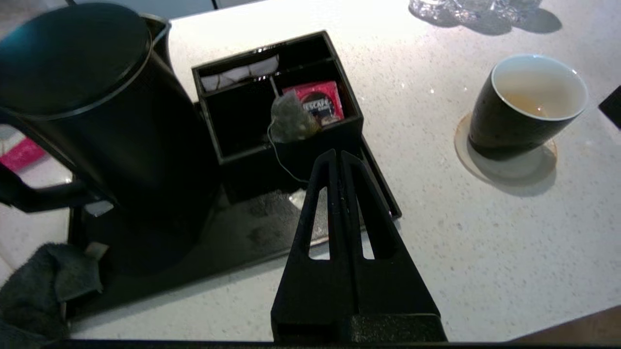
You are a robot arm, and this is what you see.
depth from camera for the matte black kettle at (92, 111)
A rough figure will do. It may not be in the frame, in which case answer "null". ~21 centimetres.
Taking depth into account, what's the distance between point (520, 303) and the grey-green tea bag at (290, 120)? A rough figure will do. It may not be in the frame, in which case answer "null". ~29 centimetres.
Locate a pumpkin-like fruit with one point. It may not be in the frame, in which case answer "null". null
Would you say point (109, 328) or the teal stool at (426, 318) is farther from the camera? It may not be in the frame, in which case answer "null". null
